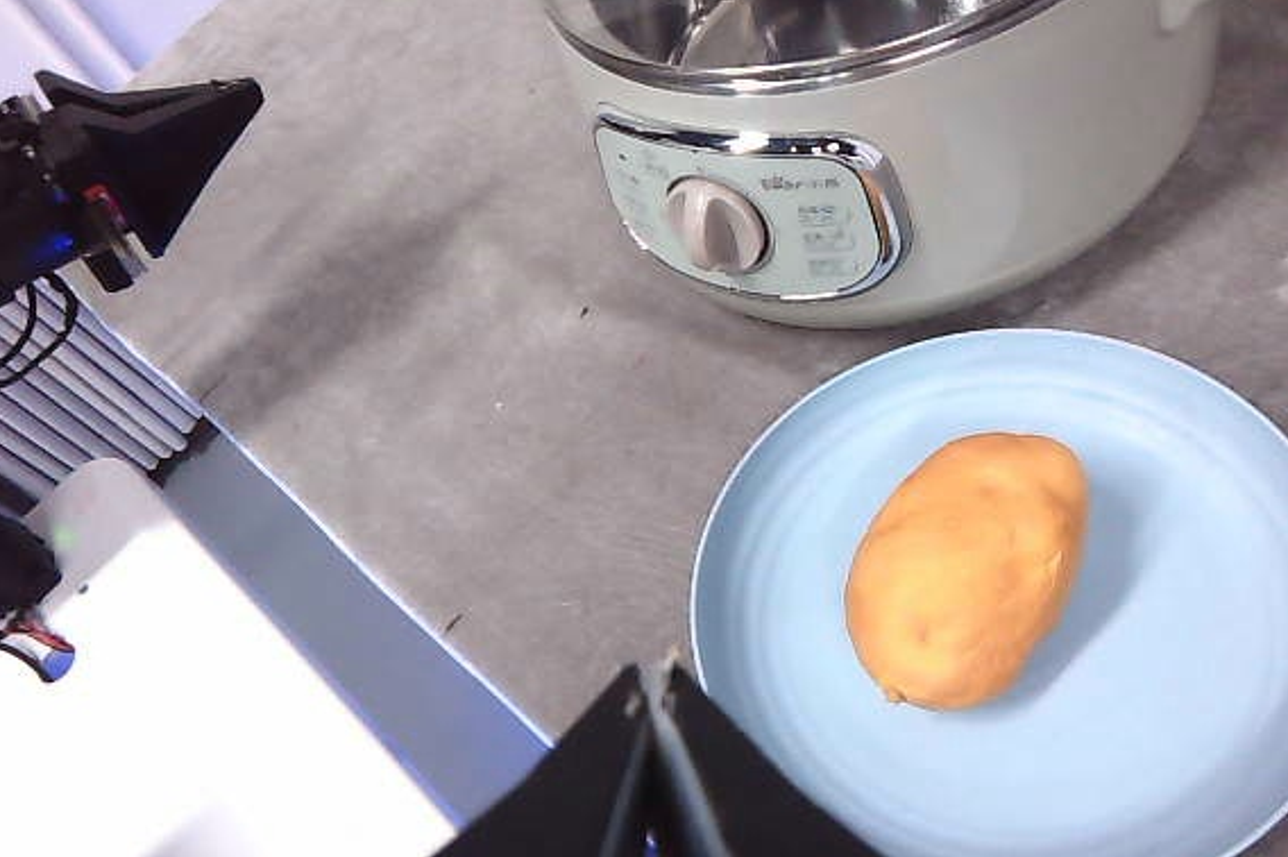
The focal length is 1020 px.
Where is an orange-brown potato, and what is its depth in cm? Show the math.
Position in the image: (973, 567)
Edge pixels: (882, 689), (1056, 440)
Apparent span = sqrt((1056 - 882)^2 + (689 - 440)^2) = 304 px
Physical span: about 9.2 cm
Depth = focal length * physical span / apparent span = 1020 * 9.2 / 304 = 30.9 cm
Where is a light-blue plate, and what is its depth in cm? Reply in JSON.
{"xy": [1214, 726], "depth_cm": 30.3}
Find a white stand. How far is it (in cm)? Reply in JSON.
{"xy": [139, 726], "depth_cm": 43.9}
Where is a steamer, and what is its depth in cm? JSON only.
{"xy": [998, 168], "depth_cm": 33.0}
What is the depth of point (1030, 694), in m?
0.325
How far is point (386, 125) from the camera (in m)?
0.605
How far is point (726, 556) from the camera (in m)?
0.370
